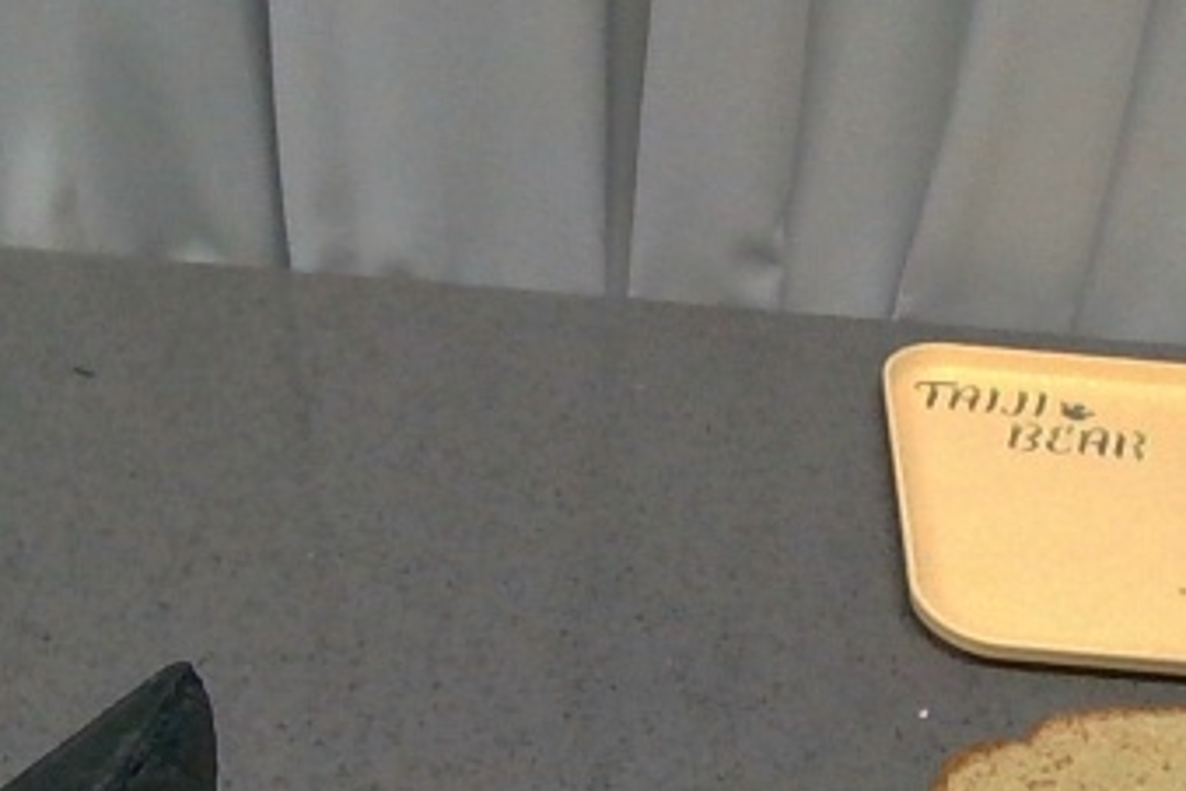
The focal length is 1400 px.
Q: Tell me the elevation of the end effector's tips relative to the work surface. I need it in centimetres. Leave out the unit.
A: 27.1
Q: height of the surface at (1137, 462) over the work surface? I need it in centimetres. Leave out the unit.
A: 0.0
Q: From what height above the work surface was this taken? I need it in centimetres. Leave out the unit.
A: 34.0
